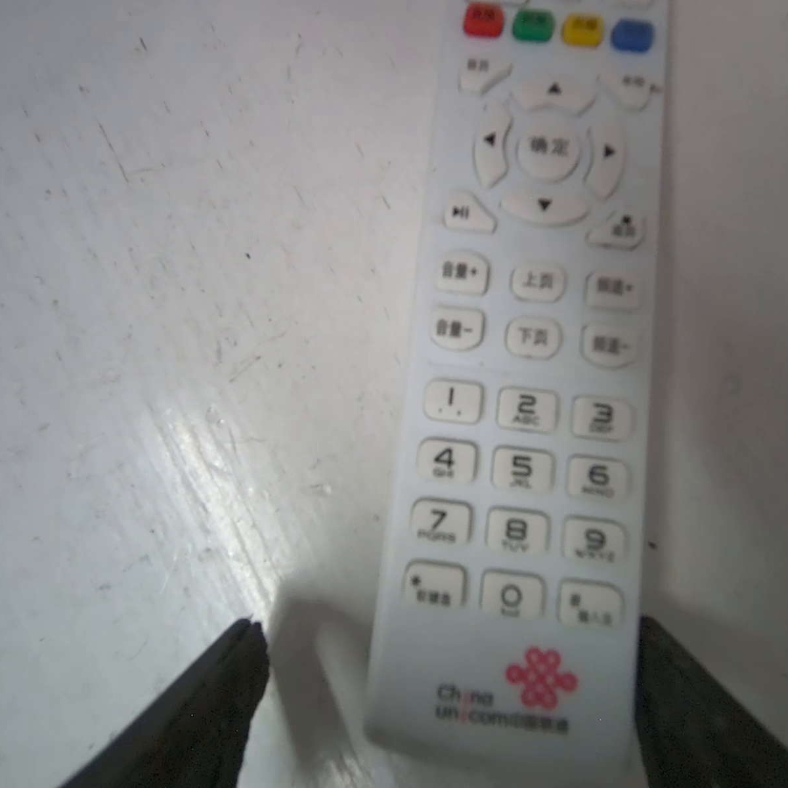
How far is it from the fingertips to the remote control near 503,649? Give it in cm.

1.6 cm

